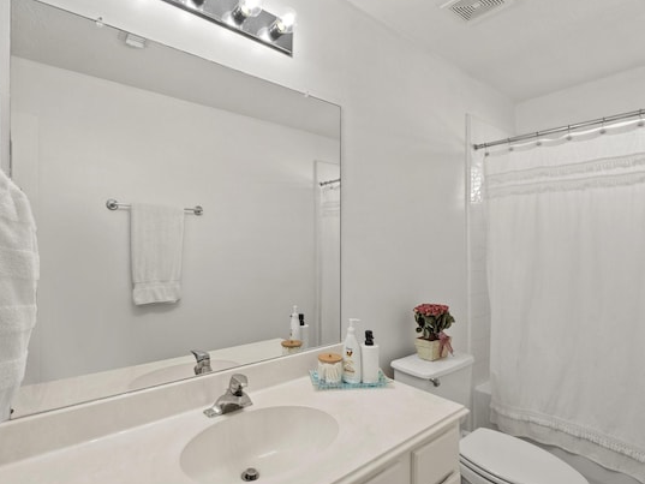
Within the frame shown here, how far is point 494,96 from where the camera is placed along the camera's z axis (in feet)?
8.56

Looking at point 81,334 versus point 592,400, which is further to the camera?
point 592,400

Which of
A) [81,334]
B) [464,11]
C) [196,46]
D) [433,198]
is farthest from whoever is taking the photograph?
[433,198]

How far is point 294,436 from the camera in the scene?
1164 mm

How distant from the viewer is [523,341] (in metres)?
2.17

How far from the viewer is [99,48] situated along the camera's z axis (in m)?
1.01

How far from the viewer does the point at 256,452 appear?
3.63 ft

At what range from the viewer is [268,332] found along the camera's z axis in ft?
4.57

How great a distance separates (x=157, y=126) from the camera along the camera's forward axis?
1125 millimetres

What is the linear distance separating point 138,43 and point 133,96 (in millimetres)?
156

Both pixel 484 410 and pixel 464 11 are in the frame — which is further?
pixel 484 410

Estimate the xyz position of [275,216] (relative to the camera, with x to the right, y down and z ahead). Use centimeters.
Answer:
(-18, -10, 142)

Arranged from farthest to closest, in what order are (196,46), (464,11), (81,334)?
1. (464,11)
2. (196,46)
3. (81,334)

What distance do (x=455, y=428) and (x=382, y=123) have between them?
1.29 metres

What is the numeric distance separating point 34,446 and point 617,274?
7.71 ft

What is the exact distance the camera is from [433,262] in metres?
2.09

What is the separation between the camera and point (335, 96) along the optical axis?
1.60 meters

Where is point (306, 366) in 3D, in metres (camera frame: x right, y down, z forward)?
(-0.06, 0.48, 1.44)

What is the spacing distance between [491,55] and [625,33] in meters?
0.59

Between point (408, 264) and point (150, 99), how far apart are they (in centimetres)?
137

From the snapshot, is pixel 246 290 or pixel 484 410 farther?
pixel 484 410

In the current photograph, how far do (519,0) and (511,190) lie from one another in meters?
0.95

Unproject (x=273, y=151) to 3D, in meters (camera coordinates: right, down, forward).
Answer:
(-0.19, -0.34, 1.42)
